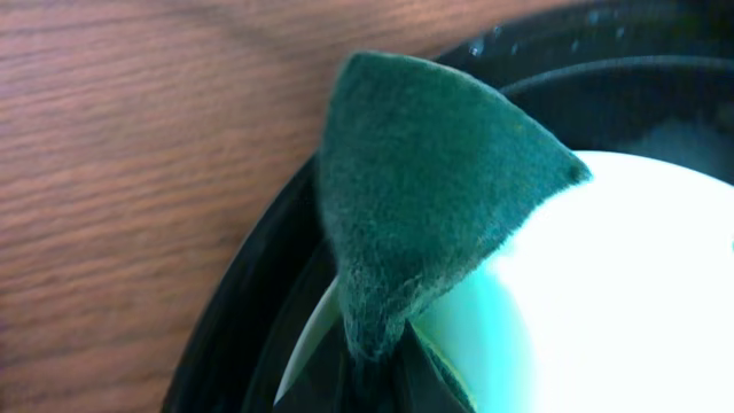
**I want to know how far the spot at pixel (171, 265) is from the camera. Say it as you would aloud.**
five inches

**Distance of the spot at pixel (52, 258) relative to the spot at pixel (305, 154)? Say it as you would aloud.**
four inches

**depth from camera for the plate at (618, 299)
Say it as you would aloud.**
five inches

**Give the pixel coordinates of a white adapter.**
not found

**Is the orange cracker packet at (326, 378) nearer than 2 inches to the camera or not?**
no orange cracker packet in view

